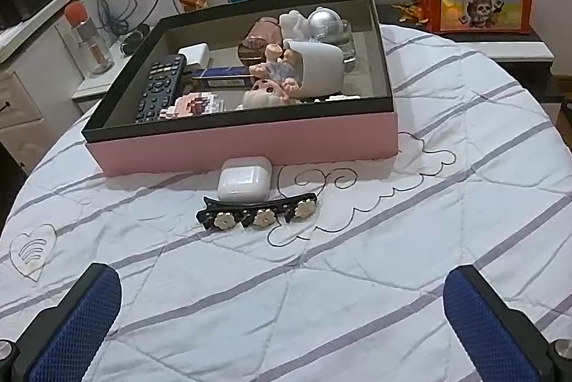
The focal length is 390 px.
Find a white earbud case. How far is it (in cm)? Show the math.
Position in the image: (245, 178)
Opposite edges: (219, 178), (271, 180)
Span in pixels = sqrt((271 - 219)^2 + (180 - 178)^2) = 52 px
True span ≈ 4.1 cm
Distance from the camera = focal length * true span / span in pixels = 390 * 4.1 / 52 = 30.7 cm
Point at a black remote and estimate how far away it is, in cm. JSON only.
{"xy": [160, 88], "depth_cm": 39.8}
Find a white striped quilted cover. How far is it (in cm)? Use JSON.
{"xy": [287, 294], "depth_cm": 23.9}
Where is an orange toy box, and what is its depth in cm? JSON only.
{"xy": [475, 2], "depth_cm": 89.8}
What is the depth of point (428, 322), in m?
0.203
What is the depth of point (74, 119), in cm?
115.8
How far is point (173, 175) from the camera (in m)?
0.343
